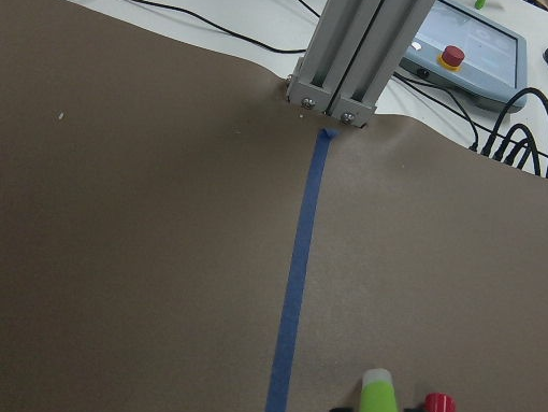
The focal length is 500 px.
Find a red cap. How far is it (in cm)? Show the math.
Position in the image: (438, 411)
Edge pixels: (424, 409), (455, 409)
Size in the image = 455 - 424 = 31 px
Actual size: about 1.6 cm
Depth = focal length * actual size / size in the image = 500 * 1.6 / 31 = 25.8 cm
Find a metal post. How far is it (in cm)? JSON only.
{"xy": [354, 41], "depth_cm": 34.3}
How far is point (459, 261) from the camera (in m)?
0.351
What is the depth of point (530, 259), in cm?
38.1
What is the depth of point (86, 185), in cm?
27.9
